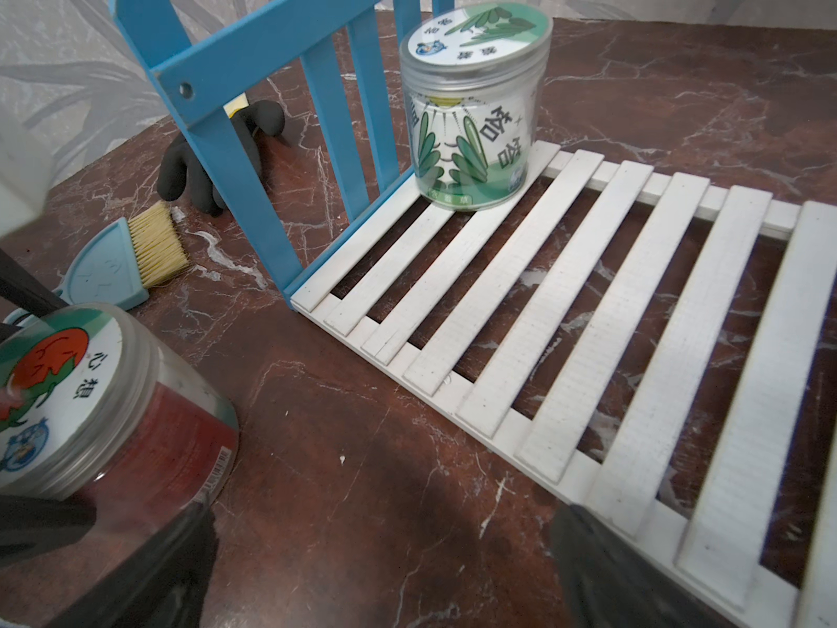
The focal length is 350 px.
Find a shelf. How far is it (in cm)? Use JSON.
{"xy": [598, 304], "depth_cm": 18.9}
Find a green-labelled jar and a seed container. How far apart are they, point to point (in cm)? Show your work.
Green-labelled jar: at (476, 103), depth ≈ 19.1 cm
Seed container: at (71, 403), depth ≈ 13.2 cm
Gap in the image plane ≈ 21.7 cm
Depth gap = 19.1 − 13.2 = 5.9 cm
Distance = √(gap in the image plane² + depth gap²) = √(21.7² + 5.9²) = 22.5 cm
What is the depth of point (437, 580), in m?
0.152
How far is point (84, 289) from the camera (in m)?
0.306
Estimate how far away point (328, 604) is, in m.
0.154
